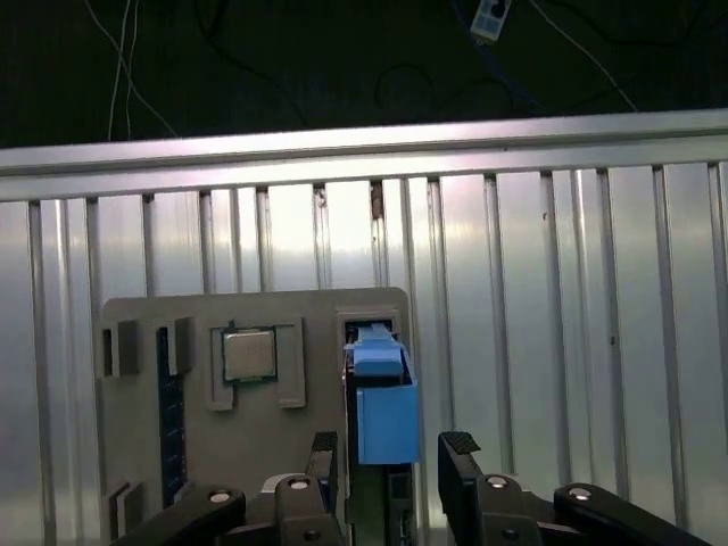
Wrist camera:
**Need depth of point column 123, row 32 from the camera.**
Looking through the camera, point column 123, row 32 is about 116.2 centimeters away.

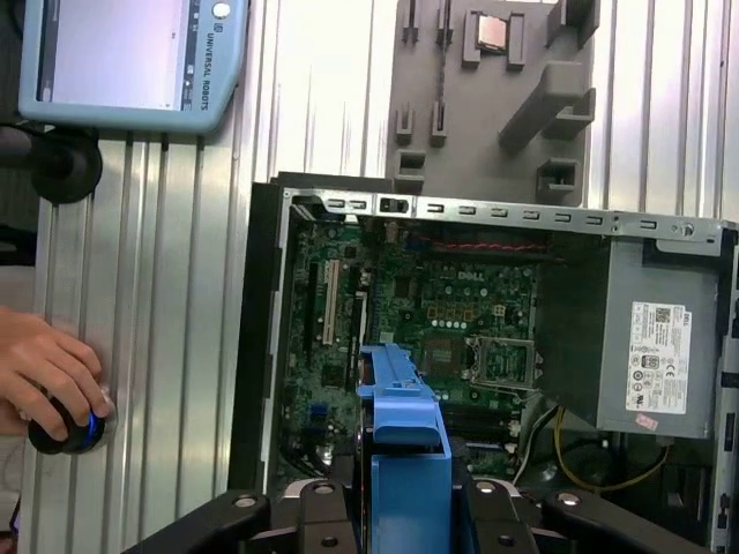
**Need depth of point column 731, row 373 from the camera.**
Looking through the camera, point column 731, row 373 is about 31.3 centimeters away.

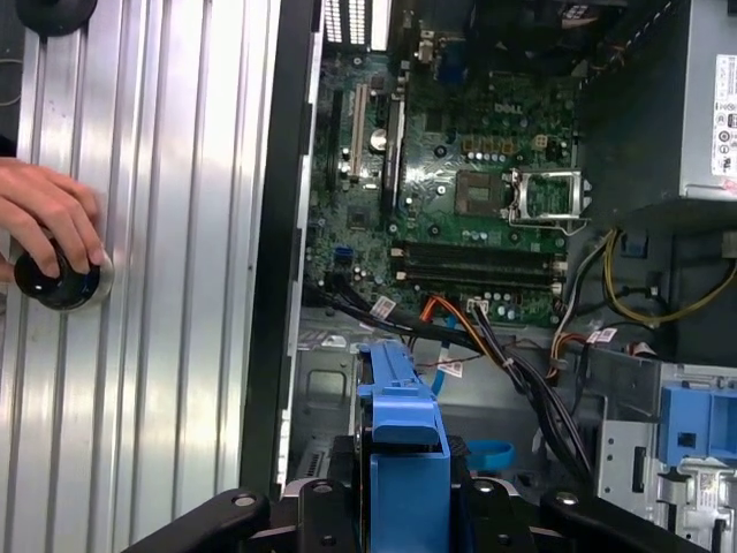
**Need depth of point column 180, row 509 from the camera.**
Looking through the camera, point column 180, row 509 is about 43.5 centimeters away.

